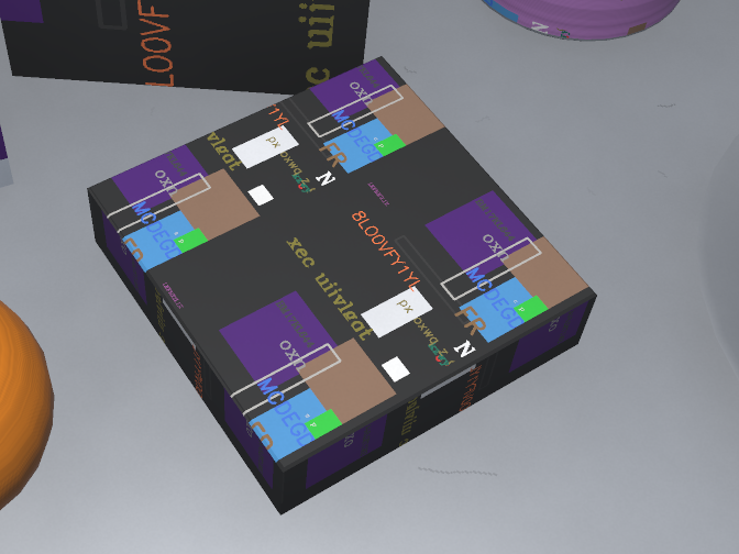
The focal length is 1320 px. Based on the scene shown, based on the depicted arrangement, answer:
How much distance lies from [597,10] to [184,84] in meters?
0.14

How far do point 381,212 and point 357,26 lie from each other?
0.07 metres

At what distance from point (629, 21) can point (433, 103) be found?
0.247 feet

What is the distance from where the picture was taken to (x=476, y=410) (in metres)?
0.38

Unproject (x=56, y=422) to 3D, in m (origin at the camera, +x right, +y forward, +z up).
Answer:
(-0.088, 0.367, -0.041)

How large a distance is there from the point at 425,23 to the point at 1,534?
231mm

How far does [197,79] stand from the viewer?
437mm

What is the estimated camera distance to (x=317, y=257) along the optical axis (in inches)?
14.65

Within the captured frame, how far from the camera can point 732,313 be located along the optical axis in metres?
0.39

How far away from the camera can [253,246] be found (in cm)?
37.3

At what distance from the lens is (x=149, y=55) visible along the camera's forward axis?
42.8 centimetres

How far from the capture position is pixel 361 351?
1.167 ft

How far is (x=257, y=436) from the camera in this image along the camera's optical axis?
1.116ft

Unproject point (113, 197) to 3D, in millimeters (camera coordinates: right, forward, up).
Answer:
(-74, 379, 23)

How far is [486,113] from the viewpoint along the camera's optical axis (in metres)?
0.45

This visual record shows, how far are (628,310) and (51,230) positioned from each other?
0.586 ft

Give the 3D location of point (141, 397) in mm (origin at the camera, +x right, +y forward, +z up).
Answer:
(-65, 374, -34)
